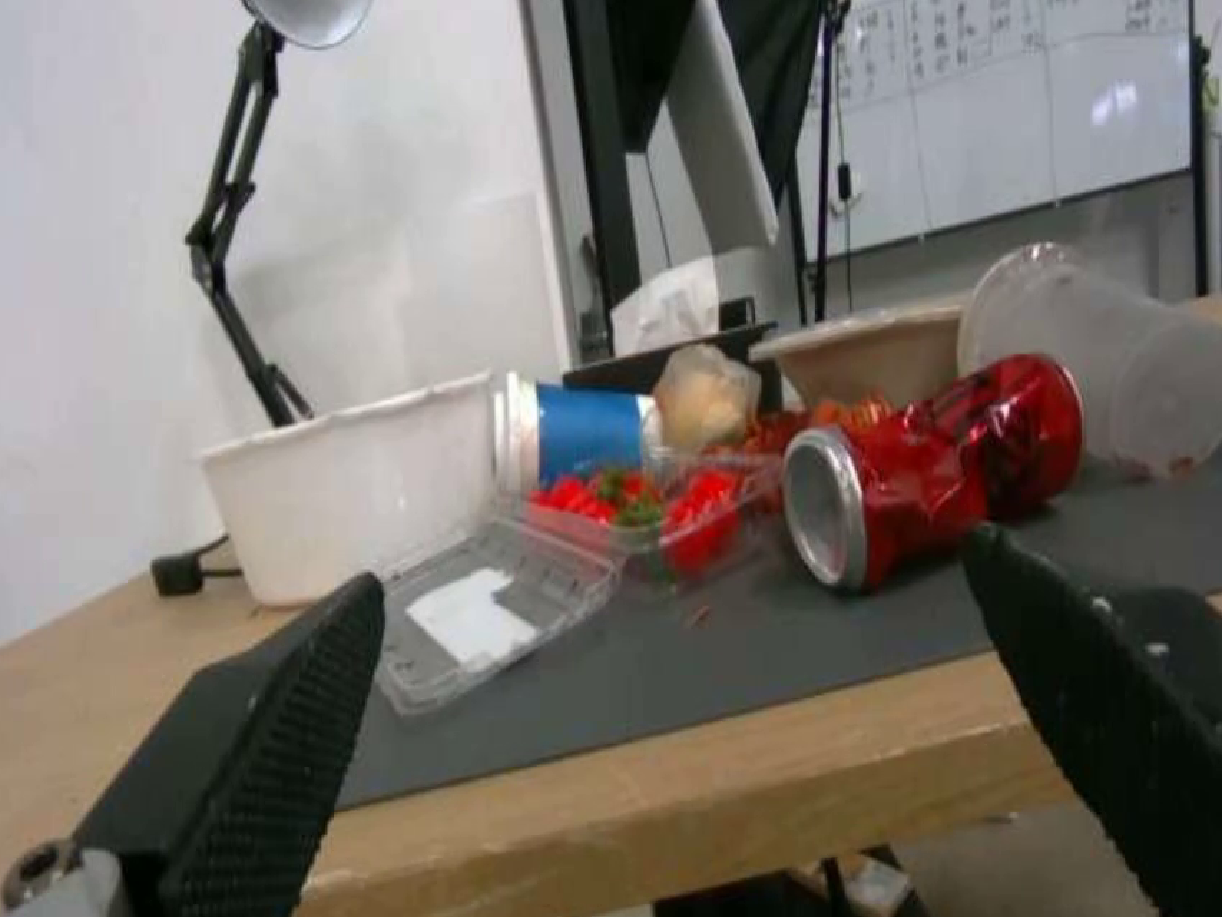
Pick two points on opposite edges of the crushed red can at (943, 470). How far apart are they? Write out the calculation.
Physical size: about 13.2 cm
Opposite edges: (790, 527), (1083, 419)
Size in pixels = sqrt((1083 - 790)^2 + (527 - 419)^2) = 312 px
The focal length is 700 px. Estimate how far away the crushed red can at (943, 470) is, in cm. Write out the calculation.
Distance from the camera = focal length * physical size / size in pixels = 700 * 13.2 / 312 = 29.6 cm
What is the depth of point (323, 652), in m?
0.101
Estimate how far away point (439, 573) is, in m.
0.445
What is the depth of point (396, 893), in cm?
19.9
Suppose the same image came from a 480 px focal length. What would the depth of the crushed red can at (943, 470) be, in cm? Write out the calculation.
Distance from the camera = focal length * physical size / size in pixels = 480 * 13.2 / 312 = 20.3 cm
